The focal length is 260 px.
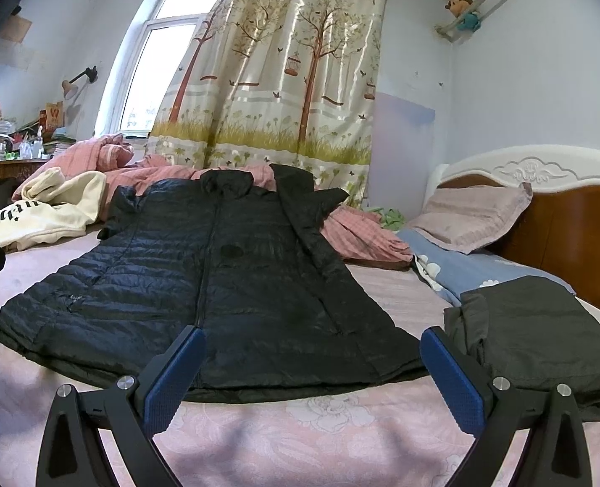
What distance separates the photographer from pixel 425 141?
1.33 m

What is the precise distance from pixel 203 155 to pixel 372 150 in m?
0.91

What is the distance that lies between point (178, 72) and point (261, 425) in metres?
1.57

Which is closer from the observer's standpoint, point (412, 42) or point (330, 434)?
point (330, 434)

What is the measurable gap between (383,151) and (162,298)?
136.0 centimetres

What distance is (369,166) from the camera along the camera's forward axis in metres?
1.36

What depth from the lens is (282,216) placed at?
649 mm

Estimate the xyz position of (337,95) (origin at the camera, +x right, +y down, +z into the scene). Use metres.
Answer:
(0.187, -0.780, 1.190)

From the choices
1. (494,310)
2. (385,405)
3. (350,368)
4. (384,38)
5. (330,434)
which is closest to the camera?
(330,434)

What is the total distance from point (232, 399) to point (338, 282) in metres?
0.32

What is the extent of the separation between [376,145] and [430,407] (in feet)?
4.51

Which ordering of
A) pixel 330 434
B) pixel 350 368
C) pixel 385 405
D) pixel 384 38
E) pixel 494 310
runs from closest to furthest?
pixel 330 434
pixel 385 405
pixel 350 368
pixel 494 310
pixel 384 38

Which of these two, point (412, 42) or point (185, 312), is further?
point (412, 42)

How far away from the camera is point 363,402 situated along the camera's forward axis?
0.20 metres

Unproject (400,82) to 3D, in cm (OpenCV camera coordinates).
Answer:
(58.3, -97.3, 124.8)

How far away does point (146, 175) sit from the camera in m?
0.72

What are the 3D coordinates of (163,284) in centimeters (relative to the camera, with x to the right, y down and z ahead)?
(-20.2, 5.9, 34.0)

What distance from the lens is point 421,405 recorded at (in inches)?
7.79

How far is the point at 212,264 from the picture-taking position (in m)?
0.45

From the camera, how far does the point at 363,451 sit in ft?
0.49

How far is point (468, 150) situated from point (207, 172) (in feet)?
4.15

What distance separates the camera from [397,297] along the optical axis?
0.48m

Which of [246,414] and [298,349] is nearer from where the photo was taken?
[246,414]
